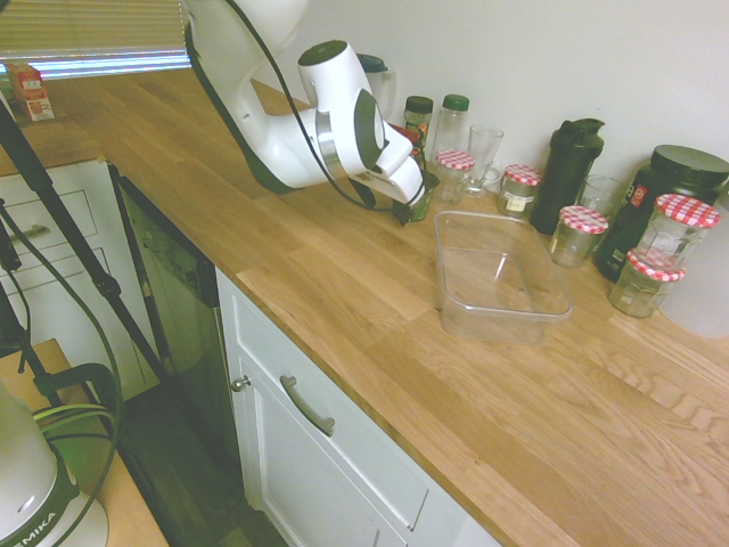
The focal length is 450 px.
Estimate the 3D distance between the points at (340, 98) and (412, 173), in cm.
17.9
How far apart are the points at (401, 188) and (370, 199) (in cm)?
18.4
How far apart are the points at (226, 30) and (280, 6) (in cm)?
5.1
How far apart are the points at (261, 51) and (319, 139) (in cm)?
15.2
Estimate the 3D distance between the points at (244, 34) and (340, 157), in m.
0.20
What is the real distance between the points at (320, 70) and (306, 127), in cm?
7.3
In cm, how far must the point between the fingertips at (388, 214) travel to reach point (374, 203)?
4.1
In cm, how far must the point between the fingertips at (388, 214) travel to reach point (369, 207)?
4.2
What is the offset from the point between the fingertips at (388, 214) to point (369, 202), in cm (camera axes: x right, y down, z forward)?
-3.7, -2.5, 0.4
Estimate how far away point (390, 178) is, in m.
0.68
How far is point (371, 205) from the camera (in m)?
0.87
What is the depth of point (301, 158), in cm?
56.6
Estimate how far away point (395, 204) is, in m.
0.77
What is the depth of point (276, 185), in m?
0.61
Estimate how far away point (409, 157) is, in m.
0.68
